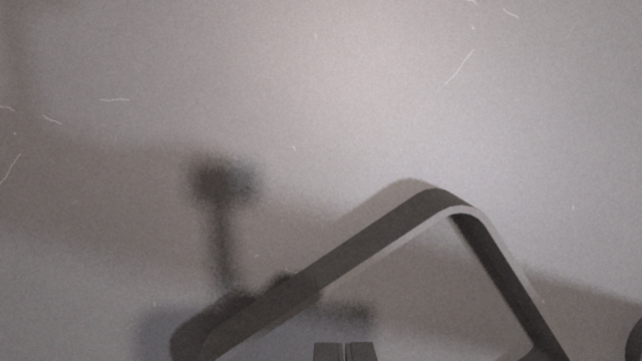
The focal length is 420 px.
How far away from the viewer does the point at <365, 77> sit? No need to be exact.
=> Approximately 32 centimetres
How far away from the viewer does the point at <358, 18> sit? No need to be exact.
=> Approximately 31 centimetres
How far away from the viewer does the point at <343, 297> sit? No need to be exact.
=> Approximately 35 centimetres
